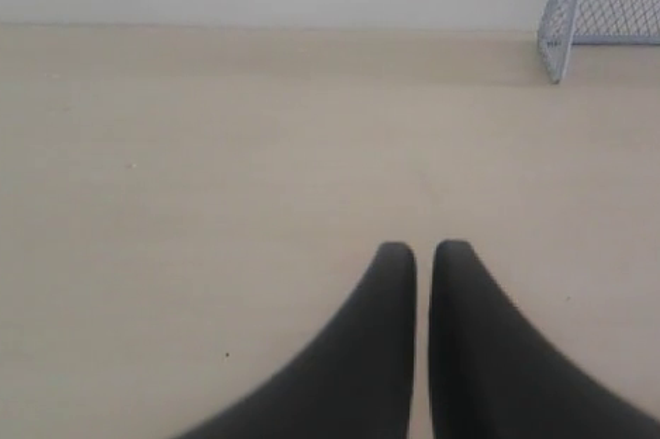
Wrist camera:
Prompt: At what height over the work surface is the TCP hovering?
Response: The drop is 18.0 cm.

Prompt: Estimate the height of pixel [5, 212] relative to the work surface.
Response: Its height is 0.0 cm.

